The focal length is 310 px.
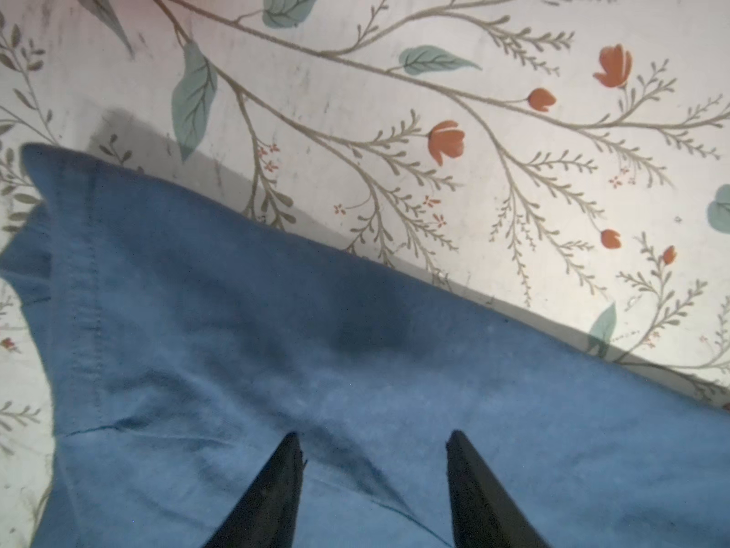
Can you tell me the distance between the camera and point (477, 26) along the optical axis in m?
0.119

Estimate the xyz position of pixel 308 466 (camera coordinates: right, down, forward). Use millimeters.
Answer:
(-22, 71, 123)

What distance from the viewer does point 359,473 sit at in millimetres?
126

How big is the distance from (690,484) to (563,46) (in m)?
0.181

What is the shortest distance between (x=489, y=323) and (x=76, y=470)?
16.4cm

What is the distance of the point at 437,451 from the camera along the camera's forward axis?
0.127 meters

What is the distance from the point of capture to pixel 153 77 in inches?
4.60

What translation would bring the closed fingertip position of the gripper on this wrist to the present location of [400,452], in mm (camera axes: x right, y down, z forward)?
(13, 18, 32)

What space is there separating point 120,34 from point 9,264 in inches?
3.47

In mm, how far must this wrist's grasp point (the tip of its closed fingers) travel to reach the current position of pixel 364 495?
48

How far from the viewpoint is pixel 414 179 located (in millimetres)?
123

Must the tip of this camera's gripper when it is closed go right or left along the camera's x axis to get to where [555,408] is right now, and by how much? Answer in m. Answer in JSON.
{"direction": "right", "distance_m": 0.077}

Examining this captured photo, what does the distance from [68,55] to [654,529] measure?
297 mm

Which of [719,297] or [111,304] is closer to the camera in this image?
[111,304]

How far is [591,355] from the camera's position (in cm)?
12.4

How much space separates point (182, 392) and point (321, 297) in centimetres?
6.1

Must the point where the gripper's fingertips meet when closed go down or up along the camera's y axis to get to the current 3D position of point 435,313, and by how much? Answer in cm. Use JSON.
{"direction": "up", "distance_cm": 3.6}

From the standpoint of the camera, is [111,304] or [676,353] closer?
[111,304]

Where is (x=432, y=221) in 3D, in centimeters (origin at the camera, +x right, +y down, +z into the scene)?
(2.8, -2.0, 12.5)

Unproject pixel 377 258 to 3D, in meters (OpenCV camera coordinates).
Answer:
(0.005, -0.006, 0.125)

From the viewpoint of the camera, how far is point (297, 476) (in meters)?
0.090

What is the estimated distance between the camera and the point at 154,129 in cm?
11.9

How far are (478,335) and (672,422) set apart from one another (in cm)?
9.0

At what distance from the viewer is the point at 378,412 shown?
123 mm
